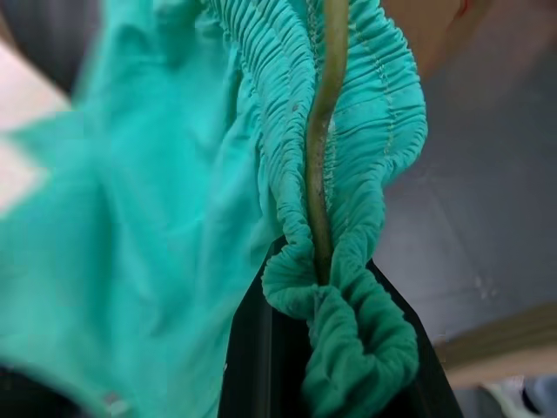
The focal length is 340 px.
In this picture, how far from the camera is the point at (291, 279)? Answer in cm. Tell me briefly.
Depth: 6.5 cm.
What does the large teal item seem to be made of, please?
It seems to be made of thin woven fabric.
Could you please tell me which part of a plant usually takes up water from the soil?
The roots usually take up water from the soil.
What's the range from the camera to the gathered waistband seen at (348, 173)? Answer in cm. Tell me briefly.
About 7.8 cm.
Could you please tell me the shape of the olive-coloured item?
Long, thin and slightly curved.
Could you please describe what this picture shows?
A close-up of a teal garment with a gathered elastic edge and an olive-coloured cord, held by a black gripper above a grey floor, with part of the view blurred.
